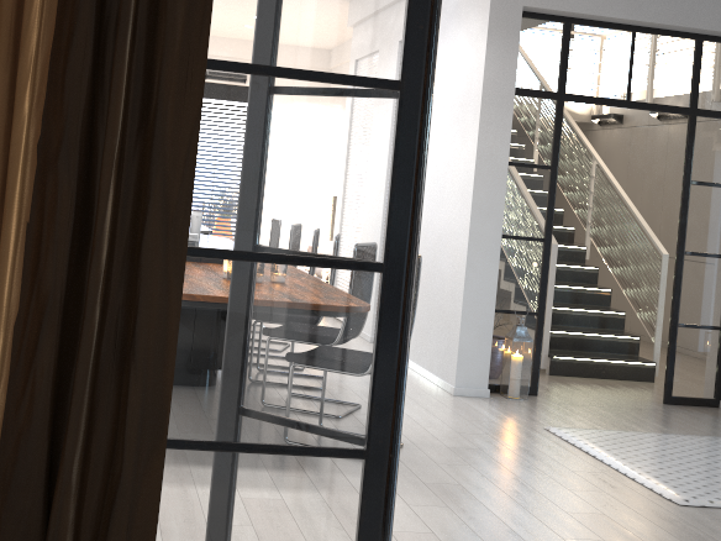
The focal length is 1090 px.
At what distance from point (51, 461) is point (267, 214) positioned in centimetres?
86

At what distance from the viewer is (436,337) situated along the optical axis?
8.08 metres

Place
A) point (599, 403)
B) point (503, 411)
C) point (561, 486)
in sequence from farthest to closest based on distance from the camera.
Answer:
point (599, 403), point (503, 411), point (561, 486)

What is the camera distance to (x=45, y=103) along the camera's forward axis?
256 cm

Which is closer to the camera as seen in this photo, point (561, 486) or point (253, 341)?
point (253, 341)

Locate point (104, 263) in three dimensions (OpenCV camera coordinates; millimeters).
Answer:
(-600, -15, 2541)

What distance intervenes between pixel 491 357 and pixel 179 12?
5635mm

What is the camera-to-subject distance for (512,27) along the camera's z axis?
7495 mm

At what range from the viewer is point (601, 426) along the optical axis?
7071 millimetres

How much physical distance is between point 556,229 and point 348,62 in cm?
804

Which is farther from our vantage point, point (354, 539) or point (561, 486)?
point (561, 486)

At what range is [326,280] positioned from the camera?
306 cm

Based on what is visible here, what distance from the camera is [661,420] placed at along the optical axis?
7.52 m

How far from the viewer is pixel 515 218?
25.7ft

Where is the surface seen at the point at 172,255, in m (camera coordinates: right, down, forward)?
(-0.44, -0.04, 2.55)

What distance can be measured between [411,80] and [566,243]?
7911 mm

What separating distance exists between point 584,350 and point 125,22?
24.3ft

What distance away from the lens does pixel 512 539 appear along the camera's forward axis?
14.7 feet

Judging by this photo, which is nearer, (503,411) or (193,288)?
(193,288)

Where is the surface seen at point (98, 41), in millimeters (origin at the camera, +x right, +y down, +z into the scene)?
(-631, -549, 2566)

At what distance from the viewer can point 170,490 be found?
3.01 meters

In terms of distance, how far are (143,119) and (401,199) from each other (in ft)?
2.71

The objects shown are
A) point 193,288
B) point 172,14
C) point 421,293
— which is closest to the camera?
point 172,14
